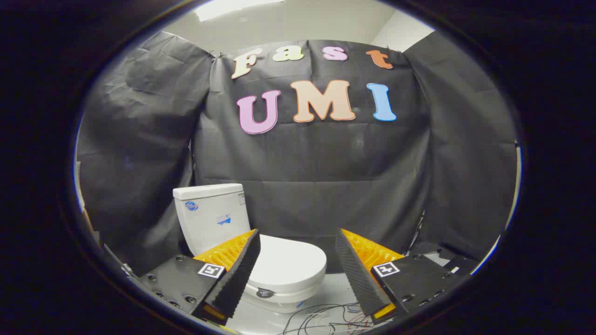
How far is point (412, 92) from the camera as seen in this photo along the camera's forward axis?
68.0 cm

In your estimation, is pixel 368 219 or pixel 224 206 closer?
pixel 224 206

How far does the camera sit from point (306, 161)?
0.82 meters

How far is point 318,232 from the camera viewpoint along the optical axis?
2.751 ft

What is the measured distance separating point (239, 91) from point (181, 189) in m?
0.79

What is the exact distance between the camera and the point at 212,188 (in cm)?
58.4

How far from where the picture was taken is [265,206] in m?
0.87

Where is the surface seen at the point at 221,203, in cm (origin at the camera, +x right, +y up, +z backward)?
(-35.8, -15.5, -61.3)

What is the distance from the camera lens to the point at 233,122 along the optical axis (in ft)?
2.77

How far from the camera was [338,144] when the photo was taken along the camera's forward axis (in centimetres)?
78.2

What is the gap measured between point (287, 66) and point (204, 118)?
2.260 ft

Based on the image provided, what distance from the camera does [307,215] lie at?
2.765 ft

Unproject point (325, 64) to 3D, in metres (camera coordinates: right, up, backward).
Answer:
(0.155, 0.799, -0.725)

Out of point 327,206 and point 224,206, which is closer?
point 224,206

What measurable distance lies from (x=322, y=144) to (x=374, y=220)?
1.956 ft

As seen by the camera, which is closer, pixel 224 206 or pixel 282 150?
pixel 224 206

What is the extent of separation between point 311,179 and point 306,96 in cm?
54.1

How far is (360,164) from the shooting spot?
79.0cm

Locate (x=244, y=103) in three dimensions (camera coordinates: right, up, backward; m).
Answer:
(-0.356, 0.511, -0.820)

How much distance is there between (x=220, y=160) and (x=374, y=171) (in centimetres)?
92.7

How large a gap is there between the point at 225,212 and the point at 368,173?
778 mm
